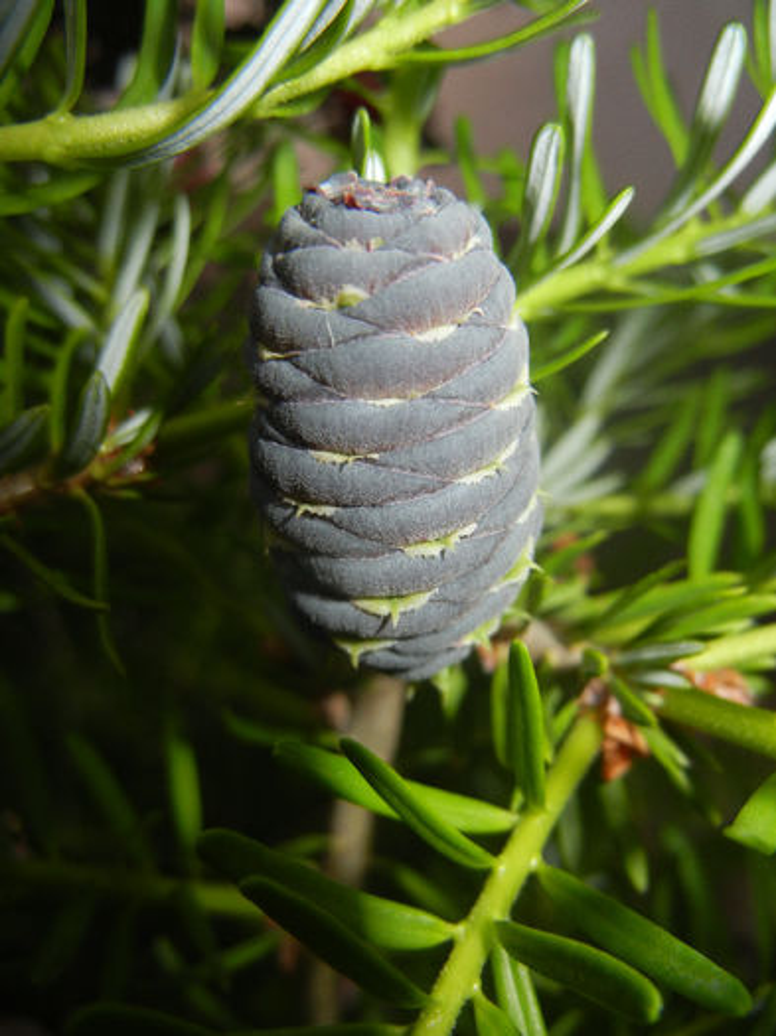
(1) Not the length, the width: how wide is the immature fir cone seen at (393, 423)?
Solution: 1.0 inches
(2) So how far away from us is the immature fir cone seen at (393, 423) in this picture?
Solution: 4.9 inches
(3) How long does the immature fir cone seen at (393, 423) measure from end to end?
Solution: 1.8 inches
